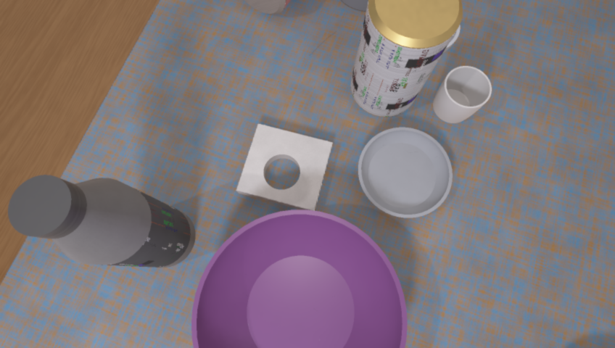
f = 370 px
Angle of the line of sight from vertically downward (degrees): 15°
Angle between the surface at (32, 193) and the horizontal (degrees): 0°
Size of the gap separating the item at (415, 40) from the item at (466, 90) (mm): 16 mm
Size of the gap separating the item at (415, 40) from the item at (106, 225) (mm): 193 mm
